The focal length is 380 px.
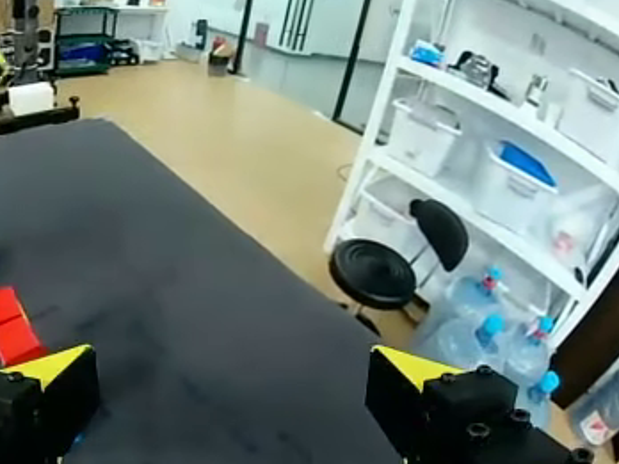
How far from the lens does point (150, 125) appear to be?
2.453 meters

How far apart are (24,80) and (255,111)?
6.549 feet

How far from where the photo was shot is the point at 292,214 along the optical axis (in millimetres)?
2051

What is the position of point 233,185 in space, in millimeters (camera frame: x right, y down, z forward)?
(-431, -266, 2116)

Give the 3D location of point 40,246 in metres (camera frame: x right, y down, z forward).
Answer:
(-0.338, 0.021, 0.388)

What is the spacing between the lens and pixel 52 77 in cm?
284.9

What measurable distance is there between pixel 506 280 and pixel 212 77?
3636 mm

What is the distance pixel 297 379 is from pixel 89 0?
4.583 metres

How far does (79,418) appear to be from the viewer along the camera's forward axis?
0.075m

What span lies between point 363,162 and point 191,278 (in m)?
1.253

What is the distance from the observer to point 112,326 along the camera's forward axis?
0.344m

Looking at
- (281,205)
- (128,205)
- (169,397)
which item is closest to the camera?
(169,397)

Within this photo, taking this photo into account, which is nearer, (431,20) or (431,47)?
(431,47)

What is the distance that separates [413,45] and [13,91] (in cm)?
256.3

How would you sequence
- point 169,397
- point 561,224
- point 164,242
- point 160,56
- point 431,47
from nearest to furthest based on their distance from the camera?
point 169,397, point 164,242, point 431,47, point 561,224, point 160,56

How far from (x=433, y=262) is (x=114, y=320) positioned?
4.095 ft

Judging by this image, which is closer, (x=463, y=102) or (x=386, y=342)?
(x=386, y=342)

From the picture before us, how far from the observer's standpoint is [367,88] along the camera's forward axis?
10.779 feet

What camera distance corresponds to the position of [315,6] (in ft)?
10.489

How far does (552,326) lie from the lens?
1062mm

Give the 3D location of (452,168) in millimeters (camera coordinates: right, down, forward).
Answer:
(655, -280, 1601)

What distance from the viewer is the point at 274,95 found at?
3810 mm
